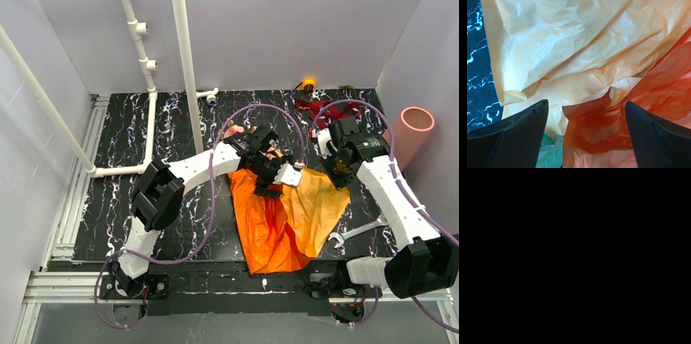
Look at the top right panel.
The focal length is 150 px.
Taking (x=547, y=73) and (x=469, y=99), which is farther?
(x=469, y=99)

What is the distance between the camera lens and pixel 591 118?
19.4cm

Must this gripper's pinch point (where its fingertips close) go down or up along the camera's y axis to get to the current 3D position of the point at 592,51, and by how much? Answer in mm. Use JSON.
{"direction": "up", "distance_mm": 52}

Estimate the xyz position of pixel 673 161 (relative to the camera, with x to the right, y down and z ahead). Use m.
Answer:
(0.041, 0.034, 0.062)

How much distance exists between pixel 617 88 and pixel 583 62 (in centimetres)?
6.0

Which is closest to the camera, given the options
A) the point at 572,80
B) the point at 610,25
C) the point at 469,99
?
the point at 610,25

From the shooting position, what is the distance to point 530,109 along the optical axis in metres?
0.115

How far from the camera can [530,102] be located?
9.91 inches

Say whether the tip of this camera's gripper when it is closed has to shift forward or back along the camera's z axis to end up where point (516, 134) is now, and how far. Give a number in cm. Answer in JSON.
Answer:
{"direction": "back", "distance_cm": 6.4}

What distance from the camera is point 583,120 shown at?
0.628 feet

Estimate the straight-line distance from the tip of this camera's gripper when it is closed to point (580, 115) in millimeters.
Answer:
48

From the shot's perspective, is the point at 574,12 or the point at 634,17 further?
the point at 634,17

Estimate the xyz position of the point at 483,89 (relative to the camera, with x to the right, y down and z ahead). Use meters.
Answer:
(-0.171, 0.010, 0.281)

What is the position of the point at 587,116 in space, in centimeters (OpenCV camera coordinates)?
(1.1, 4.2, 19.5)

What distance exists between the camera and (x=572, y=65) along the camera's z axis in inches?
6.32

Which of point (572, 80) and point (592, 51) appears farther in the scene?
point (572, 80)

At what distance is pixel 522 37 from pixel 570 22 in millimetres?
49

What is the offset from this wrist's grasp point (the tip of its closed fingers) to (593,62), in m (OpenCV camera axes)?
(0.008, -0.041, 0.007)

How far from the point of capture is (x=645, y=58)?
0.185m

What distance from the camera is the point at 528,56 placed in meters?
0.149

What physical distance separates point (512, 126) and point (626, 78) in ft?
0.469

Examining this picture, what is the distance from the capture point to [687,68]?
0.563 feet

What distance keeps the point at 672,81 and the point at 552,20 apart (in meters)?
0.155

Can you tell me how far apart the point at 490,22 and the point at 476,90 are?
0.623ft

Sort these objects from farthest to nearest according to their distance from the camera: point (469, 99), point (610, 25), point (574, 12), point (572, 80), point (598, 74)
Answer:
point (469, 99) → point (572, 80) → point (598, 74) → point (610, 25) → point (574, 12)

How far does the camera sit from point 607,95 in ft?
0.618

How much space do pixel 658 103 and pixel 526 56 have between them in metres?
0.163
